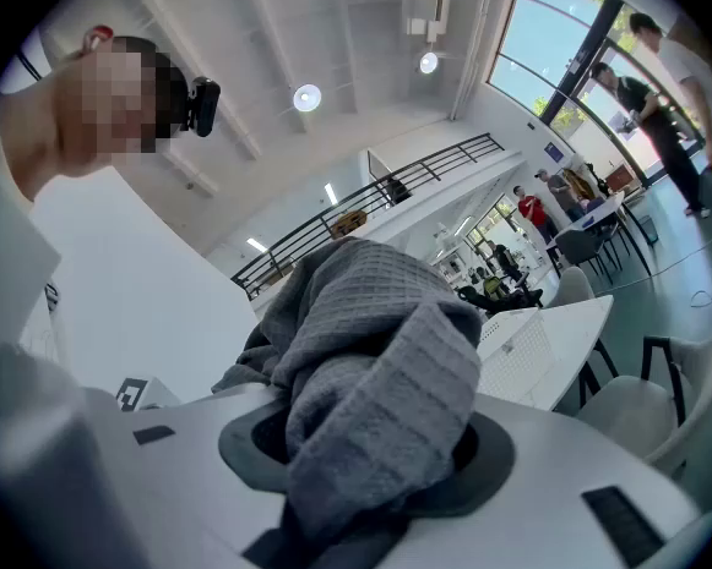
Please report the distance between the lens and the surface at (397, 169). Use m. Answer in JSON. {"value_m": 3.97}
Length of the straight line joining the surface at (249, 201) and the surface at (455, 146)? Use m. Answer in JSON. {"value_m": 5.42}
Am I right that the surface at (455, 146) is closer to the camera than the surface at (217, 233), or not? Answer in JSON. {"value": true}
Estimate how far the surface at (397, 169) lies from the surface at (217, 233) in the physical scene. Use m. Answer in JSON. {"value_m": 4.86}
What distance separates the surface at (326, 148) from the surface at (431, 126)? Use m. Answer in JSON. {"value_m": 3.03}
Camera-to-surface at (326, 148) range? Use m. Answer in JSON. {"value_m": 4.19}
What's the z-distance of the surface at (484, 337) from the camera? Use m. Answer in JSON. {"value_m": 0.69}
